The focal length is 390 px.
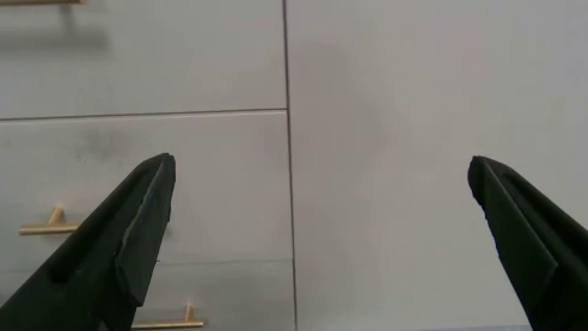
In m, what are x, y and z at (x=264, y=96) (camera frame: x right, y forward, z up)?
(-0.025, 0.339, 0.060)

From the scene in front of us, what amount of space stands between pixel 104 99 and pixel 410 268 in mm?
450

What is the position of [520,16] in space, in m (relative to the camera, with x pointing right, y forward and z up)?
(0.174, 0.299, 0.115)

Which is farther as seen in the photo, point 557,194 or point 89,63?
point 557,194

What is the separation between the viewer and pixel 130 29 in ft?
0.95

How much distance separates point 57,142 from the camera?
356 millimetres

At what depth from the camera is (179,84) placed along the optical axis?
0.33m

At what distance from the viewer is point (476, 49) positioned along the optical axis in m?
0.32

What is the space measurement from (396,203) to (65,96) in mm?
351

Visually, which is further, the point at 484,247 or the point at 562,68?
the point at 484,247

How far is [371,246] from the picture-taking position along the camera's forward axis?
1.676 ft

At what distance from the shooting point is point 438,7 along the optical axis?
291 millimetres

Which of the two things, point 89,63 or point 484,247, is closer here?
point 89,63

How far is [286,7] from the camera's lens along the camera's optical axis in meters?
0.29

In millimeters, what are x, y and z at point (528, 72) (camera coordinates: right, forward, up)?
(204, 336, 81)

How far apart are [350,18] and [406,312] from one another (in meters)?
0.55

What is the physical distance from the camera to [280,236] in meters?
0.48

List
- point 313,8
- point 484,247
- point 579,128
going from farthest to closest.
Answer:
point 484,247 → point 579,128 → point 313,8

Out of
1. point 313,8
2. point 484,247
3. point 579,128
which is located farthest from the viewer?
point 484,247

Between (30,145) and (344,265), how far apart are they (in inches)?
15.60

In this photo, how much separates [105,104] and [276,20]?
163 mm

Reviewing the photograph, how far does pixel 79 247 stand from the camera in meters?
0.08

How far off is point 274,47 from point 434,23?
0.12 m
